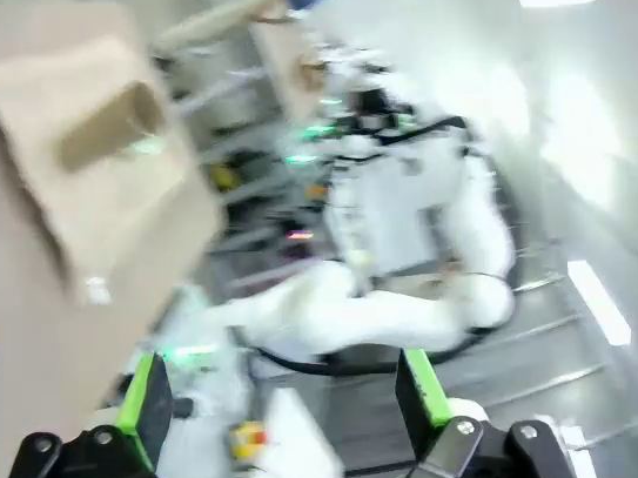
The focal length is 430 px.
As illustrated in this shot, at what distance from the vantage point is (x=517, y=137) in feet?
15.365

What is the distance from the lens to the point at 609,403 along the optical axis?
2.500 meters

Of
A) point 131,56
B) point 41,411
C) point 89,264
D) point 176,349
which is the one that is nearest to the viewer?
point 41,411

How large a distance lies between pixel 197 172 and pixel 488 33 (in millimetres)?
4656

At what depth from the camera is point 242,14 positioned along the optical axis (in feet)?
7.316

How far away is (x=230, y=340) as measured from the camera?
88.8cm

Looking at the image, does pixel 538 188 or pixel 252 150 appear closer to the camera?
pixel 252 150

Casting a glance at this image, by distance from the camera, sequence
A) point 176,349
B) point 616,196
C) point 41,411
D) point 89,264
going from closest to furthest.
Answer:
point 41,411 < point 89,264 < point 176,349 < point 616,196

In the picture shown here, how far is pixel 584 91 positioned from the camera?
8.694 ft

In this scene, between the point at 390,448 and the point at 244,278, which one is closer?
the point at 244,278

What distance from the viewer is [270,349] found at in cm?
87.1

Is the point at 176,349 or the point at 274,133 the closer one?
the point at 176,349

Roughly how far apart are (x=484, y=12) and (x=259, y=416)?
474.7 centimetres

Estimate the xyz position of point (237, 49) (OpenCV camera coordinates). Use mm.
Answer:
(-709, -1662, 3453)

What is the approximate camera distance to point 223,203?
241.8 centimetres

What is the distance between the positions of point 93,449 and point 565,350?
3.870m

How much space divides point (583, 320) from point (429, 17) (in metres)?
3.780

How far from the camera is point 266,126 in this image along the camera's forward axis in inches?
91.79

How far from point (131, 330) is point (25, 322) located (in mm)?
198

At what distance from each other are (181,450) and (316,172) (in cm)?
207.5

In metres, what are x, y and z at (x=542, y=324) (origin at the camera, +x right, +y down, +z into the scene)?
(2.072, 0.795, 3.537)

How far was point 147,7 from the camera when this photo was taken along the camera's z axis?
2.567m

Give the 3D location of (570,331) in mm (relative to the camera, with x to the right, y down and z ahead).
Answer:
(2252, 830, 3304)
